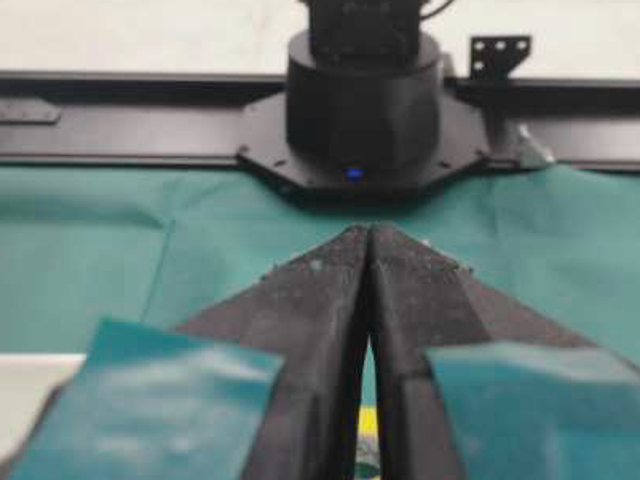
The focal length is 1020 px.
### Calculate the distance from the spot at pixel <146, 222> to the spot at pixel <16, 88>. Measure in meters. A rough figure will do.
0.29

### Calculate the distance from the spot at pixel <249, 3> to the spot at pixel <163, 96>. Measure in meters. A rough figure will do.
2.55

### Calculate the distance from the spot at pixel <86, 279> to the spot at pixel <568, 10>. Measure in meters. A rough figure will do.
3.00

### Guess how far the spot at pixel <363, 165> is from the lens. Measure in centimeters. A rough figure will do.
80

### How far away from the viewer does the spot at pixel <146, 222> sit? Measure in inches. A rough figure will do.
30

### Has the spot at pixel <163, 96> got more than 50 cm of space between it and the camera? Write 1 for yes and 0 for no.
1

